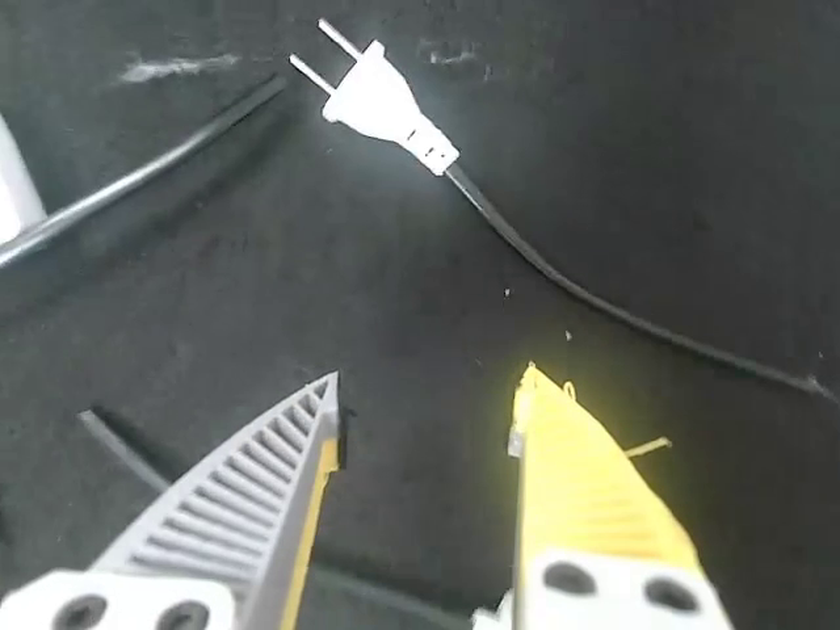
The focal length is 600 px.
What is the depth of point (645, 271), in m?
0.182
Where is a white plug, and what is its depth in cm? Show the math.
Pixel: (374, 101)
Opposite edges: (344, 123), (404, 80)
Span in pixels = √((404 − 344)² + (123 − 80)²) = 74 px
True span ≈ 2.1 cm
Distance from the camera = focal length × true span / span in pixels = 600 × 2.1 / 74 = 17.0 cm
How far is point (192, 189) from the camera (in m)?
0.172
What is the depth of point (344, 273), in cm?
17.6
